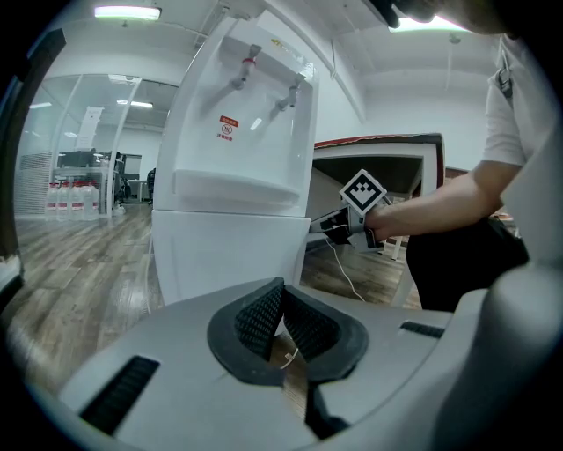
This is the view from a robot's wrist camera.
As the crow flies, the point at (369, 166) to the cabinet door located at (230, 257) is 0.757 meters.
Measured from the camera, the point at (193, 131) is 0.165 meters away.
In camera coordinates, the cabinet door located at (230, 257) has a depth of 0.223 meters.
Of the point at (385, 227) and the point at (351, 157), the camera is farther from the point at (351, 157).
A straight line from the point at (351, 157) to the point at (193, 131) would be 0.608 meters long.
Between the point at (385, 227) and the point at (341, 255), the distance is 1.091 meters.
